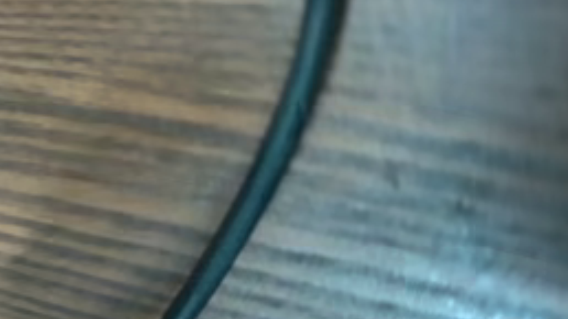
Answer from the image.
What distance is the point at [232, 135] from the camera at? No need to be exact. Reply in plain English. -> Maybe 10 centimeters.
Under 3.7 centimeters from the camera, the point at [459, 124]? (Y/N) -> N.
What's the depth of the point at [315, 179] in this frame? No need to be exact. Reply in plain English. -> Approximately 9 centimeters.
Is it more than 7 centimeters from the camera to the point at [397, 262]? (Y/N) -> Y.
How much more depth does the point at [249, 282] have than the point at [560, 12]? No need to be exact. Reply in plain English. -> The point at [249, 282] is farther by 3 centimeters.
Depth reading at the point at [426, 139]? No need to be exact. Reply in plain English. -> Depth: 9 centimeters.
